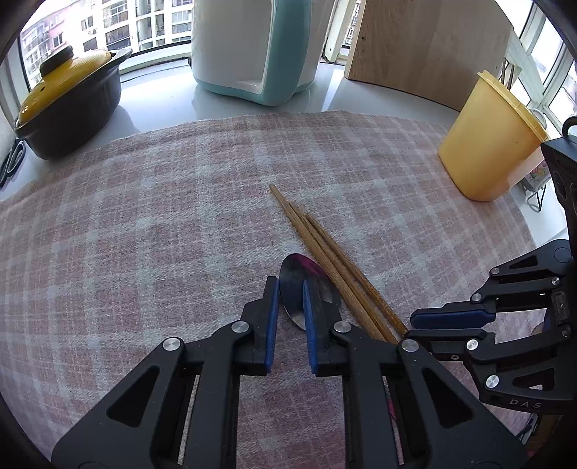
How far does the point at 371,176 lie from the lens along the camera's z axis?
0.188 m

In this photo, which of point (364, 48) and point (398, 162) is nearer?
point (398, 162)

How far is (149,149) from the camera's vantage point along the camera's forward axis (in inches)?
6.43

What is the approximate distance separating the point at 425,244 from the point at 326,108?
188mm

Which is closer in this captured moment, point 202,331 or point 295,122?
point 202,331

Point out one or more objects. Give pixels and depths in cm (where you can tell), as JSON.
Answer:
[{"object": "cloth", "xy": [144, 224], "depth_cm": 13.0}, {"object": "metal spoon", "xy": [292, 284], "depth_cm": 12.2}, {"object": "yellow-lidded black pot", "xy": [68, 105]}, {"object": "wooden board", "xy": [428, 47]}, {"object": "yellow utensil holder", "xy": [490, 144]}]

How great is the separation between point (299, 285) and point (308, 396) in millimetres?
67

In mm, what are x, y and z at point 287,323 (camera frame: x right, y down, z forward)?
(-1, 55, 119)

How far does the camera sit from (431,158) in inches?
9.07

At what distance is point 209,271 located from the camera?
0.411 feet

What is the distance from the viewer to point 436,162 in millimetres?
230

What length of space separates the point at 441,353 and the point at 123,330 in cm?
18.6

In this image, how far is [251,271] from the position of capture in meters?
0.130

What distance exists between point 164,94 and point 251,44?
0.464ft

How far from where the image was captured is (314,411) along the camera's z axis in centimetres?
9.5

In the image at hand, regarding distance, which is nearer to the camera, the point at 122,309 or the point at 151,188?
the point at 122,309

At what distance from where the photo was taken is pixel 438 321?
0.108 m

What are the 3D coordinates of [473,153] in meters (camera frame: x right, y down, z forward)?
(0.209, -0.085, 0.176)
